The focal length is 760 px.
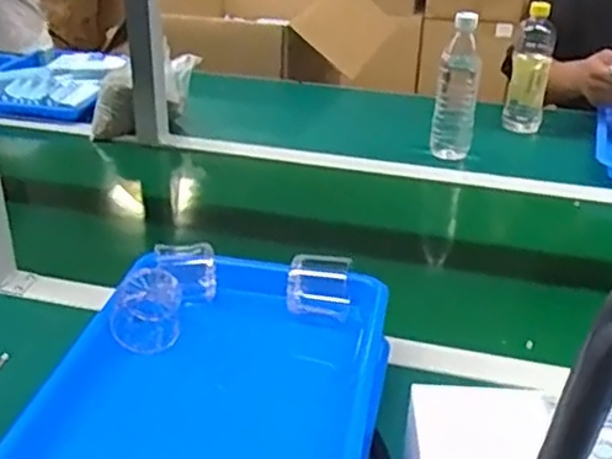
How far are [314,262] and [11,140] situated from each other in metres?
0.782

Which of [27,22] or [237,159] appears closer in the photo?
[237,159]

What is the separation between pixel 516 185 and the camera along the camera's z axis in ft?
3.894

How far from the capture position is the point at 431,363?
753 mm

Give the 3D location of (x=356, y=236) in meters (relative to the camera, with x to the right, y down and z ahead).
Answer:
(0.086, 0.012, 1.304)

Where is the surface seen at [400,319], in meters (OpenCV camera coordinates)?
(0.157, 0.149, 1.269)

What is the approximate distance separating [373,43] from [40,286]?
3.472ft

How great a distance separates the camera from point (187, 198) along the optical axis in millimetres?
1292

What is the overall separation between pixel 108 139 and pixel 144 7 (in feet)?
0.732

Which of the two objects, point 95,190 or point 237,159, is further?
point 95,190

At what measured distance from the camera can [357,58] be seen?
1618 millimetres

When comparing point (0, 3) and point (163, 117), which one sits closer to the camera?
point (163, 117)

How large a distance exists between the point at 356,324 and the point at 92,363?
0.248 m

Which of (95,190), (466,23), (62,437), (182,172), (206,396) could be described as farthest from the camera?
(95,190)

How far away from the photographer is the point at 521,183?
1.188m

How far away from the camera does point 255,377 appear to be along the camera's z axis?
70.6 centimetres

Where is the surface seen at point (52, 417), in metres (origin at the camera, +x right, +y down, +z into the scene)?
(-0.192, 0.142, 0.575)

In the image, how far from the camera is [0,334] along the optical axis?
0.842 meters

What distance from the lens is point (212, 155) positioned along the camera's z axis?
4.175 feet

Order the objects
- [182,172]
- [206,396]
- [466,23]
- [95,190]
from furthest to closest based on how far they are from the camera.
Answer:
1. [95,190]
2. [182,172]
3. [466,23]
4. [206,396]

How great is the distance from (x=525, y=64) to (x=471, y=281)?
378mm

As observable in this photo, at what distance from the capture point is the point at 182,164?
1267mm

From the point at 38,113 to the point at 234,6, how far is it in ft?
2.779
